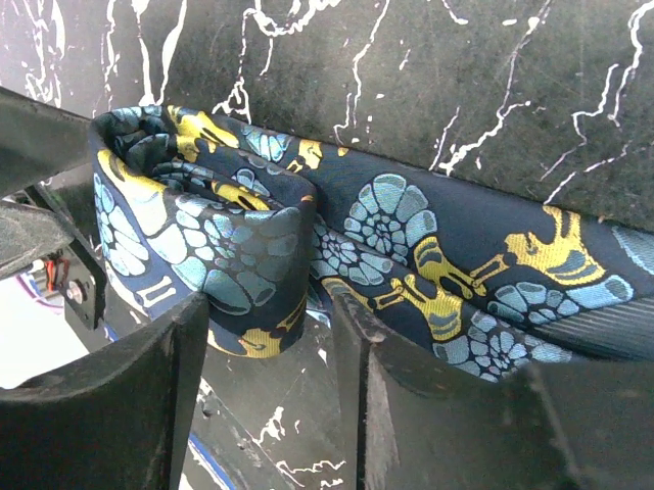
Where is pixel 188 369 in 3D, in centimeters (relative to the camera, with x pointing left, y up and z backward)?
(3.8, -3.4, -11.7)

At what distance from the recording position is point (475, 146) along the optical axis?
12.8cm

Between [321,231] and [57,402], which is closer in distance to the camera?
[57,402]

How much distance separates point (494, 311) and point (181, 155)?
5.35 inches

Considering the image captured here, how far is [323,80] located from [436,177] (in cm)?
5.2

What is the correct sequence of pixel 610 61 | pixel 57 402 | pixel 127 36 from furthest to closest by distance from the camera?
1. pixel 127 36
2. pixel 610 61
3. pixel 57 402

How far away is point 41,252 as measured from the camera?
15.0 cm

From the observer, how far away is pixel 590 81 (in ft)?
0.353

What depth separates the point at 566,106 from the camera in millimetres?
112

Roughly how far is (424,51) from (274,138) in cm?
6.1

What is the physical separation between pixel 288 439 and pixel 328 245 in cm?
12.6

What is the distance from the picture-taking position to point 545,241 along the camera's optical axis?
0.117m

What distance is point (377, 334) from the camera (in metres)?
0.103

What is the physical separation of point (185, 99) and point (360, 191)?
98 mm

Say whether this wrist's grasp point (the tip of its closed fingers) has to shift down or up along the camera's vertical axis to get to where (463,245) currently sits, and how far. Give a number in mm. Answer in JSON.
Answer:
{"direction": "up", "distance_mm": 19}

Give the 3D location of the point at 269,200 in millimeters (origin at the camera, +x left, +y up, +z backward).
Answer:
(22, 17, -165)

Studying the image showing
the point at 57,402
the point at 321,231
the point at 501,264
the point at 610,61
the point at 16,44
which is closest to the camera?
the point at 57,402

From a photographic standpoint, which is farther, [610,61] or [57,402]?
[610,61]

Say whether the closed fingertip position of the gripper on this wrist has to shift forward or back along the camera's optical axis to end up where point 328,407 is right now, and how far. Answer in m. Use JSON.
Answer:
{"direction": "forward", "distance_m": 0.056}

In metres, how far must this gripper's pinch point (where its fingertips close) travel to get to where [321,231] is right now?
0.033

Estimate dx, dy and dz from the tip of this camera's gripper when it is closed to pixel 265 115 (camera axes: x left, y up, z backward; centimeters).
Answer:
(0.4, 6.9, -2.2)

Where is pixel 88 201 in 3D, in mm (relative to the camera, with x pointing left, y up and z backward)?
(162, 29, -287)

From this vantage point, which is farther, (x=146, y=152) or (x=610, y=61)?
(x=146, y=152)

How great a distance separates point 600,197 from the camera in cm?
11.4

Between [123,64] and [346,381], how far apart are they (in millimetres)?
193

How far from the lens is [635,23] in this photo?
0.328ft

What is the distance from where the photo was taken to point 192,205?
13.0 centimetres
